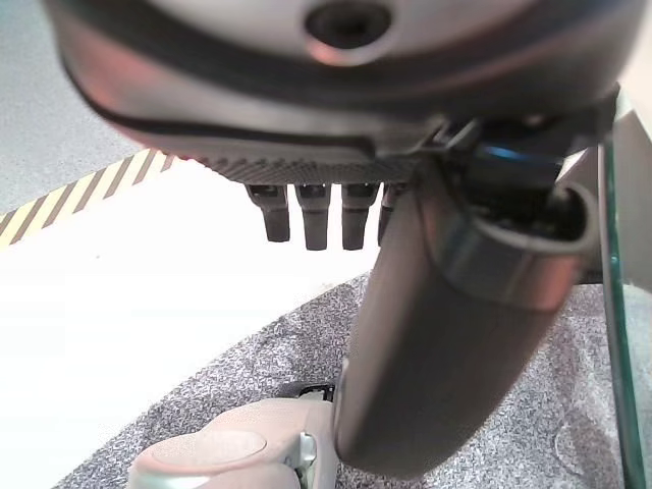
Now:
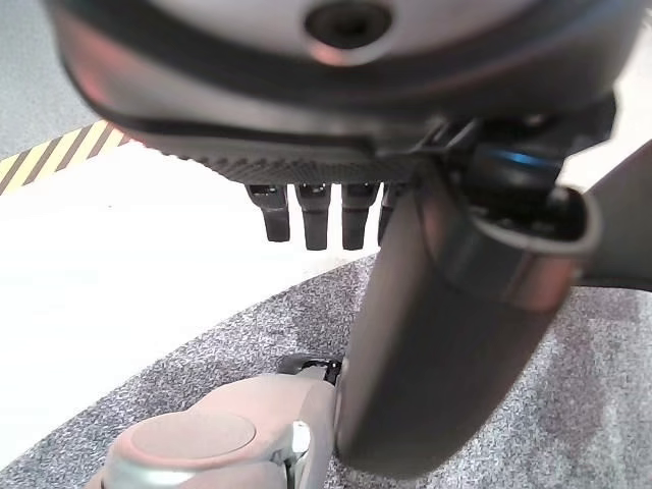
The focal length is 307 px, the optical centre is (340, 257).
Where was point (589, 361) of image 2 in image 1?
[574, 357]
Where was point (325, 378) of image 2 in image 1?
[324, 399]
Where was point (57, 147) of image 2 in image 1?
[43, 204]
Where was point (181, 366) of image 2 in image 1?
[177, 408]
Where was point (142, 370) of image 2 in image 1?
[137, 417]
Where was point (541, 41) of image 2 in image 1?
on the gripper
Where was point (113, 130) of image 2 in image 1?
[98, 184]
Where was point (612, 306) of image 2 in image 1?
[589, 302]
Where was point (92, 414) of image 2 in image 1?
[88, 468]
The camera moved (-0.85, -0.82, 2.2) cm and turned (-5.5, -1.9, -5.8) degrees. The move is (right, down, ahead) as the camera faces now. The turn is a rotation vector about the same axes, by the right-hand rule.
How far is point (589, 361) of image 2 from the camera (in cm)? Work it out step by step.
In image 1: (574, 357)
Lens distortion: small
Without the rotation = (574, 357) rotated by (5.5, 1.9, 5.8) degrees = (573, 351)
Disparity in x = 573 - 589 = -16 px
Pixels from centre = 573 - 340 = 233 px
Depth = (focal length * move right - pixels from centre * move ahead) / disparity = (307 * (-0.85) - 233 * 2.2) / (-16) = (-260.95 - 512.6) / (-16) = -773.55 / (-16) = 48.3 cm
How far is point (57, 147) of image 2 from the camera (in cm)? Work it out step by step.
In image 1: (43, 204)
Lens distortion: small
Without the rotation = (43, 204) rotated by (5.5, 1.9, 5.8) degrees = (63, 146)
Disparity in x = 63 - 57 = 6 px, too small to triangulate
Depth by eye ~ 58.0 cm
